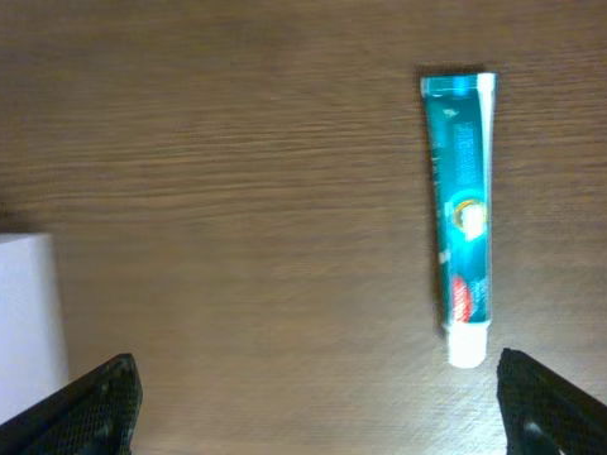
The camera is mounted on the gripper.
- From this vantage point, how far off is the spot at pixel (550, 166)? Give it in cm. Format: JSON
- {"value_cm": 21}
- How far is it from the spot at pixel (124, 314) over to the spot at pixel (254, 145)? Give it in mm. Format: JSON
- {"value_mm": 129}
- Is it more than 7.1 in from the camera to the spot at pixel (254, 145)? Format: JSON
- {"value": true}
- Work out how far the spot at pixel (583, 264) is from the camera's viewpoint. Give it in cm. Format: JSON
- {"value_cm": 21}
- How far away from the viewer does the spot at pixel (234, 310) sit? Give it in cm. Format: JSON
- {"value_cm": 24}
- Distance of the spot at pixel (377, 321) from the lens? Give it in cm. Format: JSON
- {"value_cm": 23}
